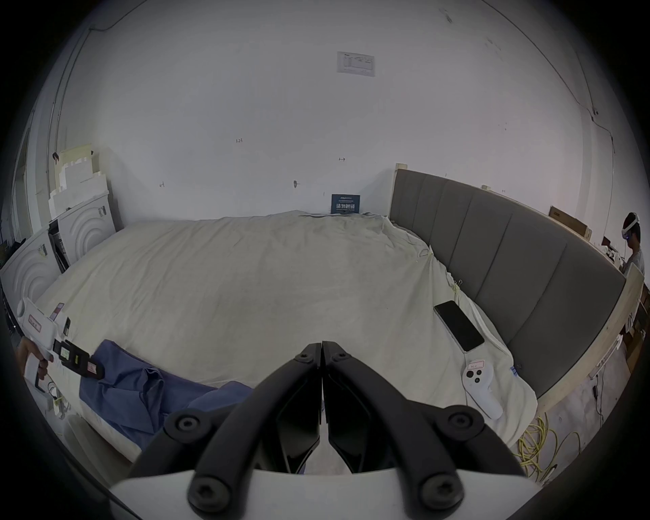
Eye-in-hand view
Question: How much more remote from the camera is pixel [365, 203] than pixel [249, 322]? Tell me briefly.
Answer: The range offset of pixel [365, 203] beyond pixel [249, 322] is 77.6 centimeters.

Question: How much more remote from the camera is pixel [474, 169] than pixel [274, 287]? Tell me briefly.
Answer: The range offset of pixel [474, 169] beyond pixel [274, 287] is 56.0 centimeters.

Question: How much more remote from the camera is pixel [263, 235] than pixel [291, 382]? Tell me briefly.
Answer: The range offset of pixel [263, 235] beyond pixel [291, 382] is 73.1 centimeters.

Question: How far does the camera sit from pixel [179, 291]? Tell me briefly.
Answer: Along the camera's viewing axis, pixel [179, 291] is 45.6 centimeters out.

